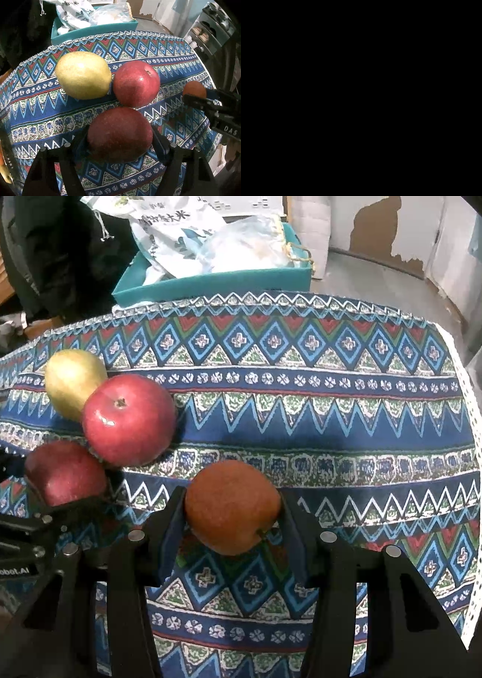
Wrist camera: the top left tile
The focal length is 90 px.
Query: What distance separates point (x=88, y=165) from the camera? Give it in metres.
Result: about 0.110 metres
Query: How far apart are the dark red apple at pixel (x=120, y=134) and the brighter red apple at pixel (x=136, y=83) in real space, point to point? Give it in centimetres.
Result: about 6.0 centimetres
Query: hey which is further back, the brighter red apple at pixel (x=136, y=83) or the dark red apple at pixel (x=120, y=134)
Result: the brighter red apple
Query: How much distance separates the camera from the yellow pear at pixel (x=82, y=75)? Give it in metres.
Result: about 0.095 metres
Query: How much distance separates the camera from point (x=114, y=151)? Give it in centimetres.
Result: about 7.7 centimetres
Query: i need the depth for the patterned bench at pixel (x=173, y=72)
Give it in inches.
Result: about 8.0 inches
